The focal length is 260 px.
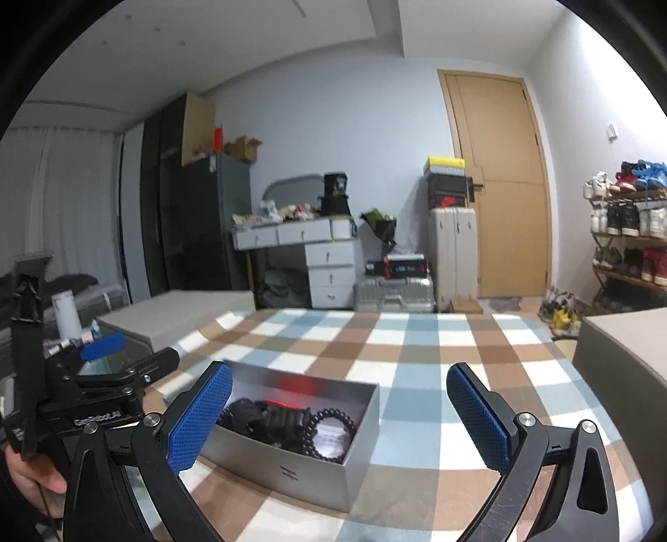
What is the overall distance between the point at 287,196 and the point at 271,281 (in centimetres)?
76.0

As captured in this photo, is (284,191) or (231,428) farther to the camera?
(284,191)

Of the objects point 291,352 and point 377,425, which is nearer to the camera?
point 377,425

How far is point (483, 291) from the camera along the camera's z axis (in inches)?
79.23

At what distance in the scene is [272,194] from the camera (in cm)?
214.4

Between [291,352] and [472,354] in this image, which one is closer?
[472,354]

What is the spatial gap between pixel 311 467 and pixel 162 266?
9.190 ft

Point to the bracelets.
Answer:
(291, 421)

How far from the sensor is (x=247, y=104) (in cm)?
205.7

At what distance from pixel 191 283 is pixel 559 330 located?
289.0 cm

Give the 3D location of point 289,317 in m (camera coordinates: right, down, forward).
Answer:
(-0.124, 0.070, 0.611)

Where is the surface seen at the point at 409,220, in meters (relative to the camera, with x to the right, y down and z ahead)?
(0.565, -0.563, 2.019)

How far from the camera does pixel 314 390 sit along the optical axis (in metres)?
0.232

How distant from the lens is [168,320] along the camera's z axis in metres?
0.481

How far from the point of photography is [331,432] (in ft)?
0.748

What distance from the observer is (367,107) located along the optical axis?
184.7cm

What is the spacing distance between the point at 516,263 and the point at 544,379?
2.101 m

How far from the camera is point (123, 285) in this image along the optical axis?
233.1 centimetres
